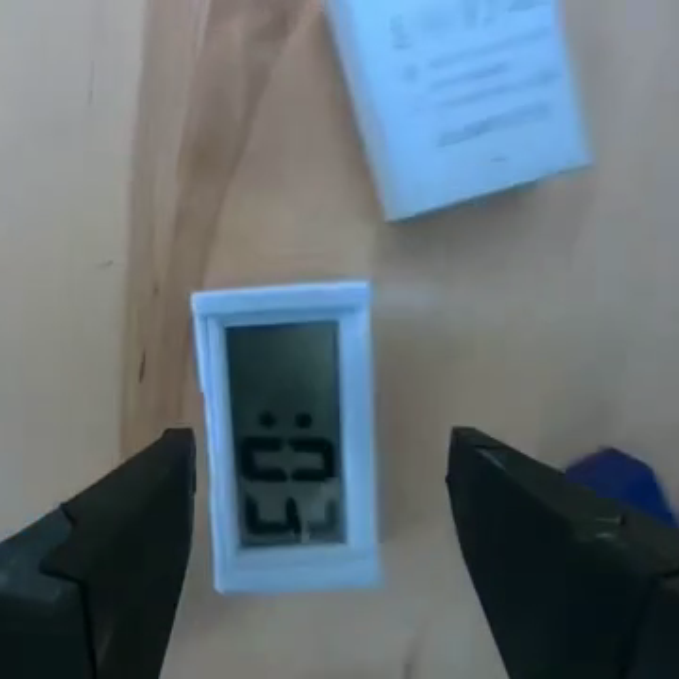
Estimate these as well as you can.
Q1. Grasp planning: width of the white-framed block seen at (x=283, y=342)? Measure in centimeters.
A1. 3.2

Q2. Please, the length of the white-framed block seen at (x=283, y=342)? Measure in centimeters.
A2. 6.1

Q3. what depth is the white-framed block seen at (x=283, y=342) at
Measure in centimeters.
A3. 11.8

